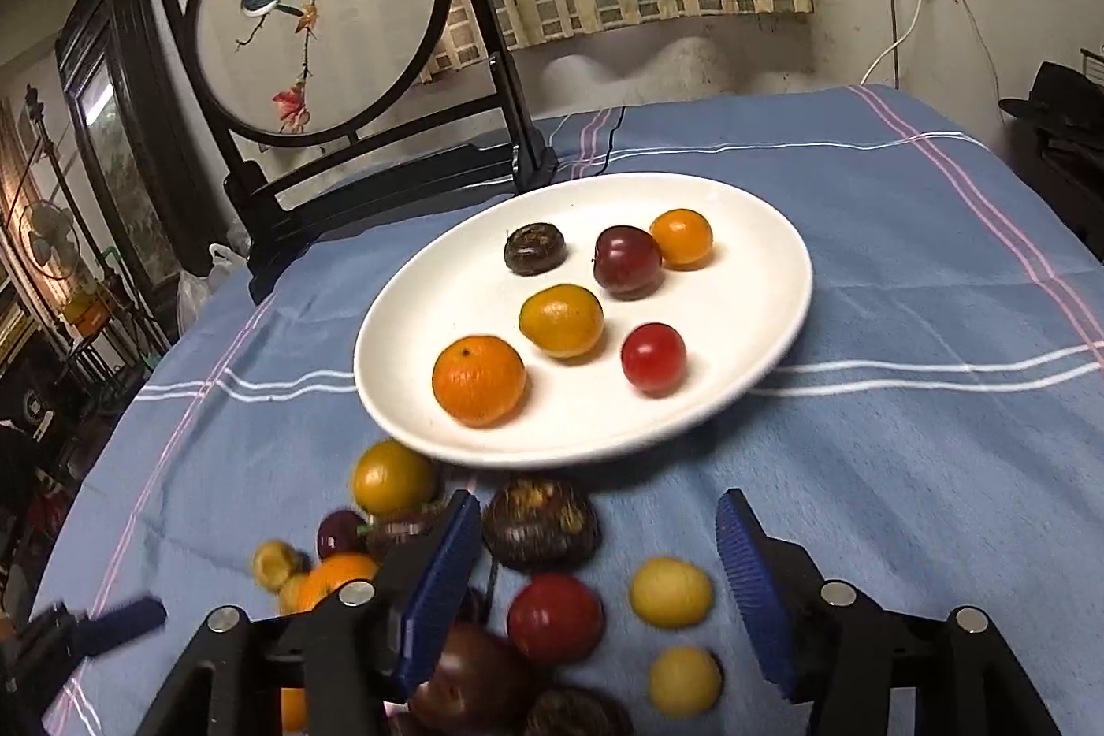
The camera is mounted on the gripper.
If the image were flipped so that up becomes down, which side of the round bird-painting screen would the dark brown fruit seen at (536, 247) be on, left or right?
Answer:
Right
Which side of the dark brown fruit seen at (536, 247) is the round bird-painting screen not on, right or left?
Answer:
Right
If pixels are streamed from the bottom row upward, does the round bird-painting screen arrive before the dark brown fruit seen at (536, 247)?
Answer:
No
